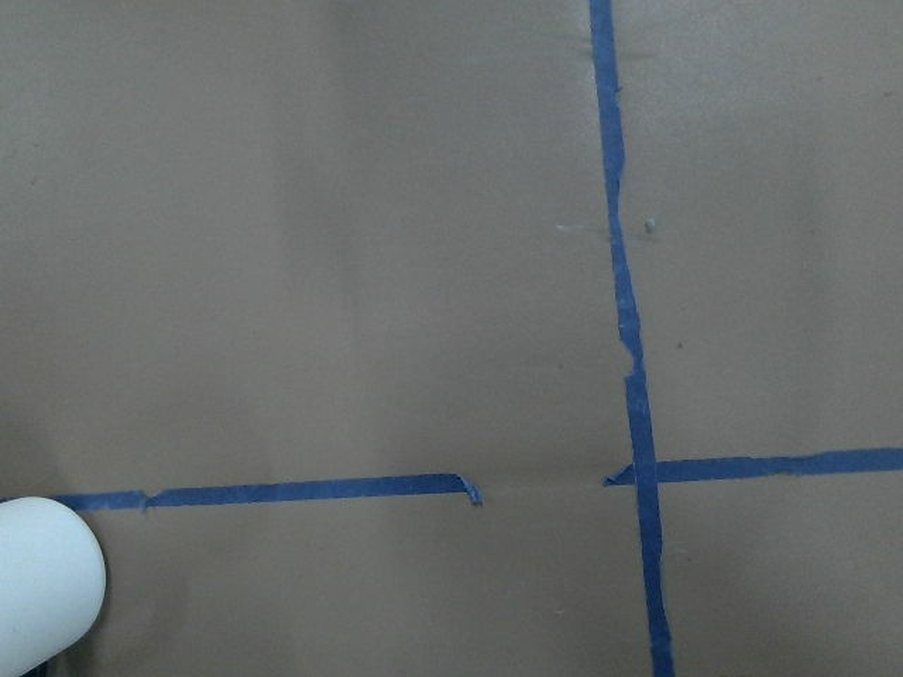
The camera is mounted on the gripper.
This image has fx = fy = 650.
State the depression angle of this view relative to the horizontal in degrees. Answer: 77
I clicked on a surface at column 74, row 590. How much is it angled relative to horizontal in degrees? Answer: 87
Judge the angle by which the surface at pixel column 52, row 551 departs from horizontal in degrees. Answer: 88
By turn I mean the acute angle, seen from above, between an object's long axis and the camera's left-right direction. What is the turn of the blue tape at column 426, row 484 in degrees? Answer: 5
